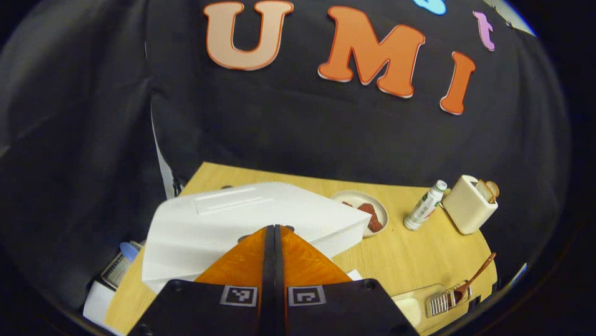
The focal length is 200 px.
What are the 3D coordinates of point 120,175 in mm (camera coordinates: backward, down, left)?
(-646, 67, 802)

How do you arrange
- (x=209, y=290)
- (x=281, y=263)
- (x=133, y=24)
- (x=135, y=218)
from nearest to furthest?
(x=209, y=290)
(x=281, y=263)
(x=133, y=24)
(x=135, y=218)

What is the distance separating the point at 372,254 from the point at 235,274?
44.4 centimetres

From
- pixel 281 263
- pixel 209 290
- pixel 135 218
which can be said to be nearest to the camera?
pixel 209 290

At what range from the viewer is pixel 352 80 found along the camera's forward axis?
536mm

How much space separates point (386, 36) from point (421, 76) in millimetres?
191

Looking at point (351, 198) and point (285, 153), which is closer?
point (351, 198)

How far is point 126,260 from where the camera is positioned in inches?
28.29

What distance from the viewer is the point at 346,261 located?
15.98 inches

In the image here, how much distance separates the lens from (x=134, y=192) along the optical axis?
0.779 metres

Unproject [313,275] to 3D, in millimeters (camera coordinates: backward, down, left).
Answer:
(-94, 66, -10)

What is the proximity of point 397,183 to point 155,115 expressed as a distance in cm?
121.3

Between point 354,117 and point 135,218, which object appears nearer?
point 354,117

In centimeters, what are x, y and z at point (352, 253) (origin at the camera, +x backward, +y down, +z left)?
(-42.9, 23.2, -13.6)

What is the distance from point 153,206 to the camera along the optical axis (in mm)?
987

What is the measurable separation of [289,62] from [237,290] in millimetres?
599

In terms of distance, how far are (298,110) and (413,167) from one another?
53.5cm

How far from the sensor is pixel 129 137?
2.160 feet

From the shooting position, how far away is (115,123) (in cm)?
54.0

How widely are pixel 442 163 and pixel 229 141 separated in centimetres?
91.5

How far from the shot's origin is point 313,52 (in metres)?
0.482

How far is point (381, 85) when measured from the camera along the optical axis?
0.537 metres

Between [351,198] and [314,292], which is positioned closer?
[314,292]
